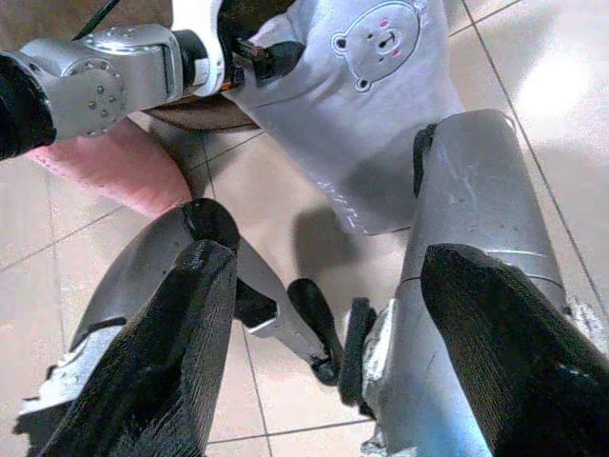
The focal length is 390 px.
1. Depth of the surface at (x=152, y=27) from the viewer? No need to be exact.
0.29 m
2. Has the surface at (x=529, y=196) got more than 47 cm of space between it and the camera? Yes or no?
No
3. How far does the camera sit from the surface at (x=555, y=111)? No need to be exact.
0.58 m
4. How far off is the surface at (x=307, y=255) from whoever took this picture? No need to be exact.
0.72 m
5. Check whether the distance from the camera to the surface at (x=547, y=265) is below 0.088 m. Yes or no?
No
